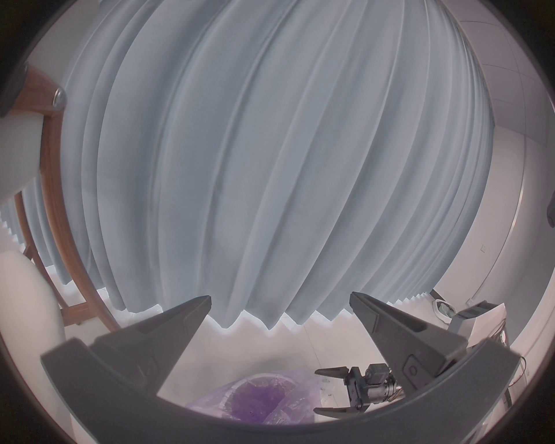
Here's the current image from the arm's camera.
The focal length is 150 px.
**the depth at the spot at (222,244)?**
376 millimetres

**how about the spot at (199,174), is it farther than 200 millimetres from the camera
(yes/no)**
yes

**The spot at (326,287) or the spot at (272,156): which one is nearer the camera?**
the spot at (272,156)

**Give me the depth of the spot at (360,261).**
577 millimetres

**Pick the nearer of the spot at (275,318) and the spot at (193,274).**
the spot at (193,274)

